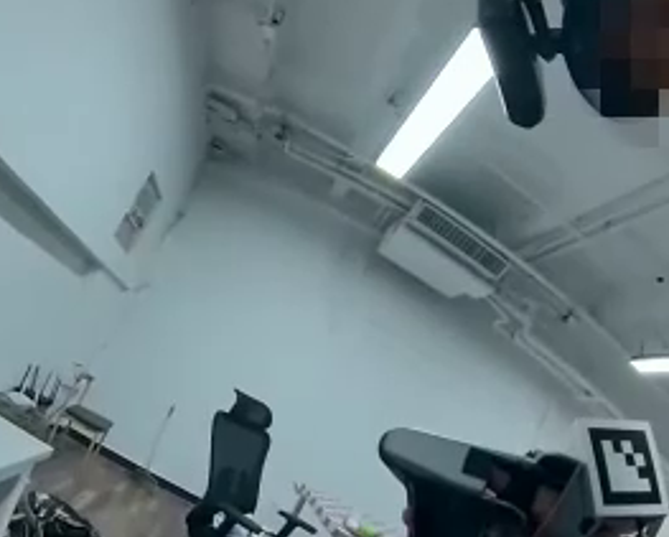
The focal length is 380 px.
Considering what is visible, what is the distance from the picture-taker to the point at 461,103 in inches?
77.78

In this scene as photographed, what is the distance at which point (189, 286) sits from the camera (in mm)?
3254

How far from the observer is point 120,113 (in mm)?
1886

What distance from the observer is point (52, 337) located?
7.367 feet

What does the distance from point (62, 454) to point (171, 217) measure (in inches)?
88.82

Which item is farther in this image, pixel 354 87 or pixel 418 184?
pixel 418 184

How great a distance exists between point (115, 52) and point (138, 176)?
0.946 metres

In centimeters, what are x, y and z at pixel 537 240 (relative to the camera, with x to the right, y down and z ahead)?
(172.0, -29.7, 334.4)

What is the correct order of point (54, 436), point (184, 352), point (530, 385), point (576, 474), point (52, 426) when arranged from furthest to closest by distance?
point (530, 385) → point (184, 352) → point (54, 436) → point (52, 426) → point (576, 474)

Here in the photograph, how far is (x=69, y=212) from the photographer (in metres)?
1.755

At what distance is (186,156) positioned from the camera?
10.177ft

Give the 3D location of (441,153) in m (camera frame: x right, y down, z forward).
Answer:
(0.816, -0.880, 3.101)

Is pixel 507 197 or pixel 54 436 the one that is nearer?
pixel 54 436

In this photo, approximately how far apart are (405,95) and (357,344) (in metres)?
2.034

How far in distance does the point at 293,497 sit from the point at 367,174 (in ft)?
9.245

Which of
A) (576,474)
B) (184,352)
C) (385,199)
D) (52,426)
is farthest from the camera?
(385,199)

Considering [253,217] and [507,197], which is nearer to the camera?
[507,197]

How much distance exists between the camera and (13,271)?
1632 mm

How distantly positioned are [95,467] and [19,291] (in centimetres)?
151.1

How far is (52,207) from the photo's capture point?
5.228 ft

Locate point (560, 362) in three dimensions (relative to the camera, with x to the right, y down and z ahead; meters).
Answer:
(2.059, 0.719, 3.324)

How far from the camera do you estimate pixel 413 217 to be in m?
3.120

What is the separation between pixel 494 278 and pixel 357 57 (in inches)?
74.95
